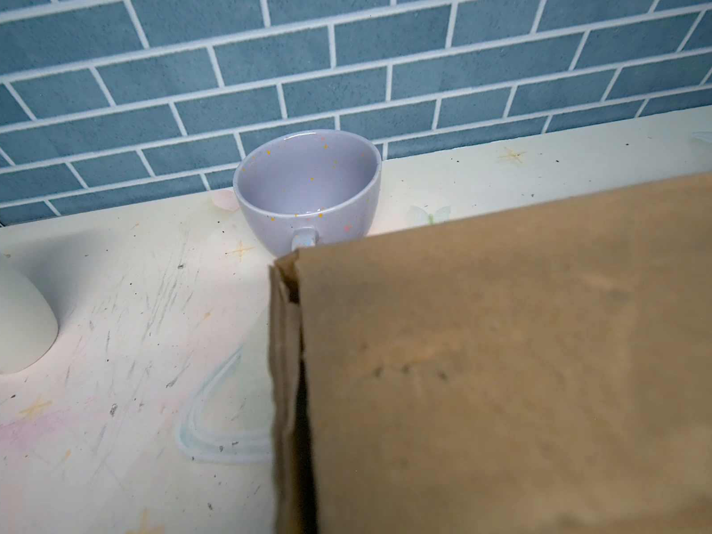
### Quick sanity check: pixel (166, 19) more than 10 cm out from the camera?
Yes

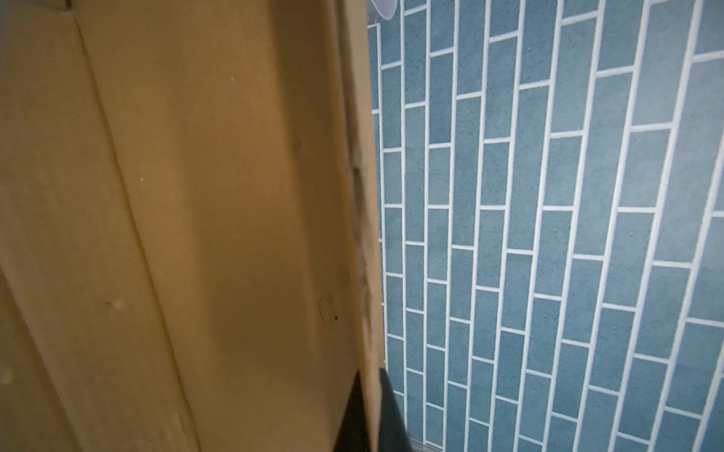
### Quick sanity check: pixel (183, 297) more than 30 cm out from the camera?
No

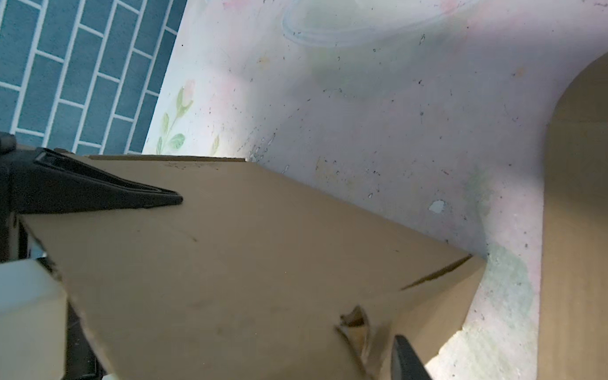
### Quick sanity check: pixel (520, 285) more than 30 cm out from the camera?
No

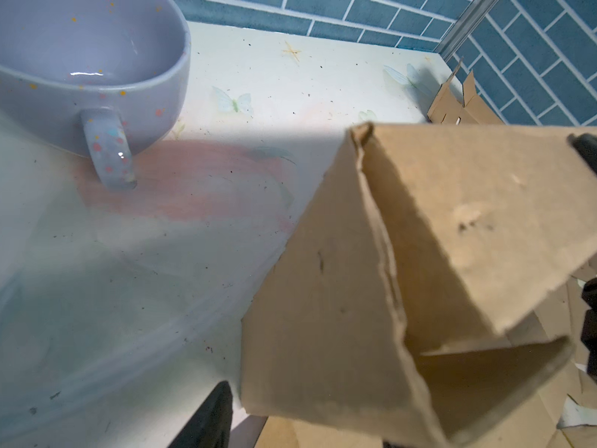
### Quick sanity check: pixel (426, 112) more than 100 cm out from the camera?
No

